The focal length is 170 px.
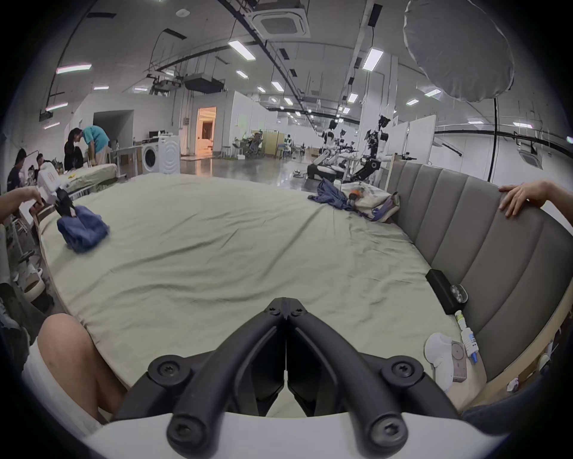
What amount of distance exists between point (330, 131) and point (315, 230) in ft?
12.624

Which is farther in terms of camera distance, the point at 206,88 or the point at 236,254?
the point at 206,88

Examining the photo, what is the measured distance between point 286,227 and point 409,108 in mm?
8481

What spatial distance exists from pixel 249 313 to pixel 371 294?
0.885 ft

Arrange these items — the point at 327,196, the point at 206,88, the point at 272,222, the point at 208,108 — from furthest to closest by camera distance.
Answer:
1. the point at 208,108
2. the point at 206,88
3. the point at 327,196
4. the point at 272,222

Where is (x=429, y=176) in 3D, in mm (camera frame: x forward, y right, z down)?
(530, 604, -224)

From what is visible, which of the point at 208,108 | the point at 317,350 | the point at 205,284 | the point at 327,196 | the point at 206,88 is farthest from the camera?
the point at 208,108

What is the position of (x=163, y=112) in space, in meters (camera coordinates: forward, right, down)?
(4.857, -5.282, -5.055)

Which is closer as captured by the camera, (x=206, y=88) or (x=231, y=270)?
(x=231, y=270)

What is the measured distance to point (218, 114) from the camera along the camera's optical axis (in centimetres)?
584.9

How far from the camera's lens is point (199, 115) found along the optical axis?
586.8cm

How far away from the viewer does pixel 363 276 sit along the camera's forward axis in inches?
15.72

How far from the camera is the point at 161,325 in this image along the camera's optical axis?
0.665 feet

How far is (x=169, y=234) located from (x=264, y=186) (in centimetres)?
72.0

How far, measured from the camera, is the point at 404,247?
1.839 feet

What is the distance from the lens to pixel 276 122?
6598 millimetres

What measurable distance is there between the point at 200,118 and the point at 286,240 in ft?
27.531

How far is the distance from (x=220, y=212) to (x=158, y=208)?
281 millimetres

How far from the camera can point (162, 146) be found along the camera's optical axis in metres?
2.202

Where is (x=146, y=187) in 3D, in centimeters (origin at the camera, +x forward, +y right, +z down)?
(81.2, -88.6, -26.9)

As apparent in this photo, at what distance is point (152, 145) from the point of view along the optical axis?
7.009 feet

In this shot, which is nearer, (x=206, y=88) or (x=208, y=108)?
(x=206, y=88)

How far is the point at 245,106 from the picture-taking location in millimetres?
6160
